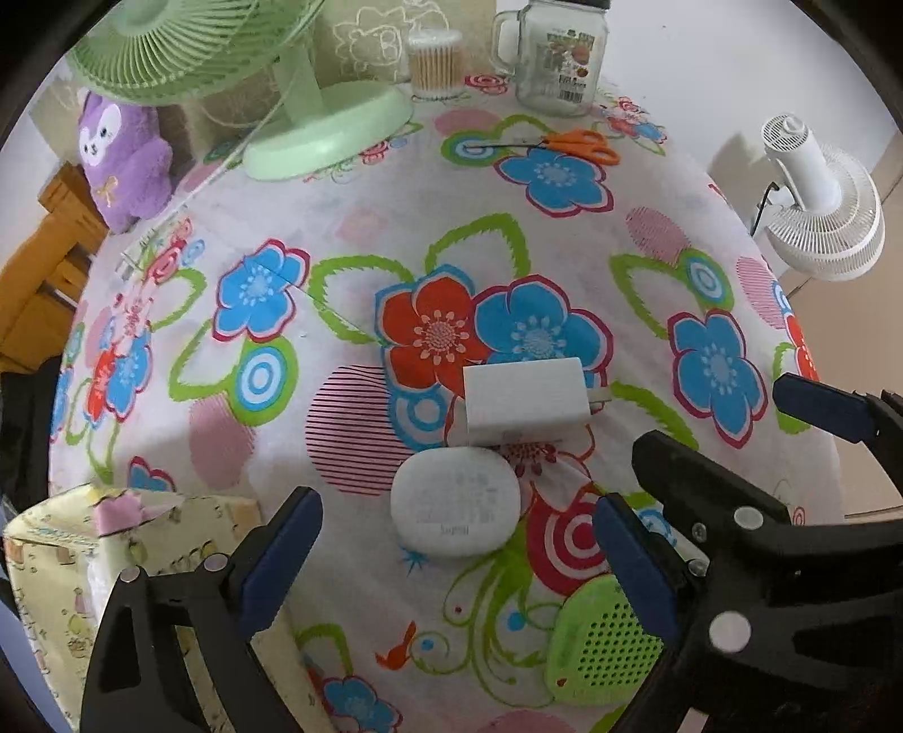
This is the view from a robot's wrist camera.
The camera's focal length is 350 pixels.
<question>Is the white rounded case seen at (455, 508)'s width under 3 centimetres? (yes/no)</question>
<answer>no</answer>
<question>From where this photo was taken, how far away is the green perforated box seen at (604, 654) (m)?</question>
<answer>0.114 metres</answer>
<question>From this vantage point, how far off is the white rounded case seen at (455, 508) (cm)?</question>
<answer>12.6 centimetres</answer>
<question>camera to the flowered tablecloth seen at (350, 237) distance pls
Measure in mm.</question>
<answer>196 millimetres</answer>
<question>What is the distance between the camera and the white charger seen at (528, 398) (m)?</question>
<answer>0.122 metres</answer>
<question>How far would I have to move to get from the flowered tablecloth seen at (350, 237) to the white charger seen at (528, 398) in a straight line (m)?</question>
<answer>0.155 metres</answer>
